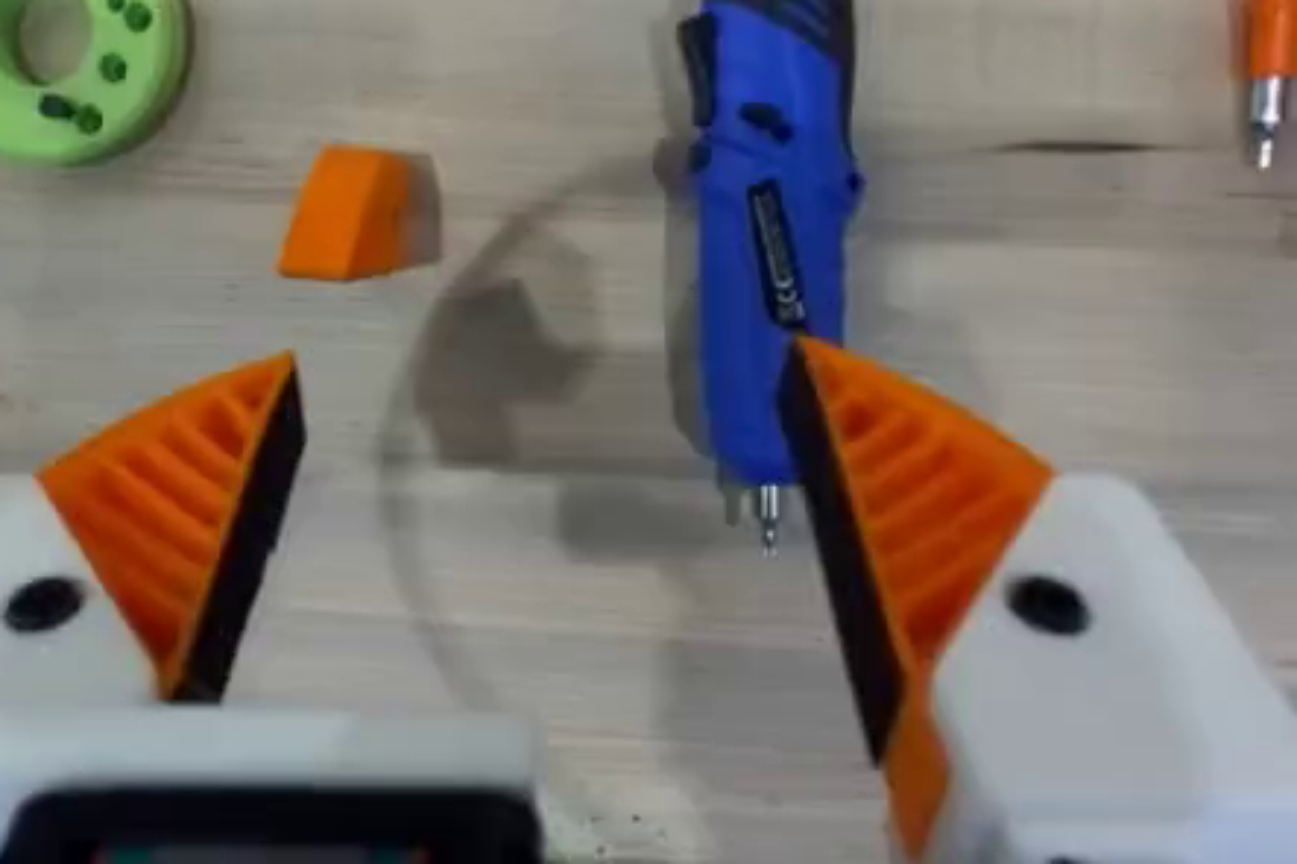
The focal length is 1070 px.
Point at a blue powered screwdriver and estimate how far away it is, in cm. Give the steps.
Location: (771, 45)
Endpoints: (697, 195), (861, 186)
Size in pixels = √((861 − 697)² + (195 − 186)²) = 164 px
Real size ≈ 5.1 cm
Depth = focal length × real size ÷ size in pixels = 1070 × 5.1 ÷ 164 = 33.3 cm
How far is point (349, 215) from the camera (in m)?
0.300
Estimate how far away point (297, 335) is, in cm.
38.1
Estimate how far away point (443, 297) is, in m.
0.376
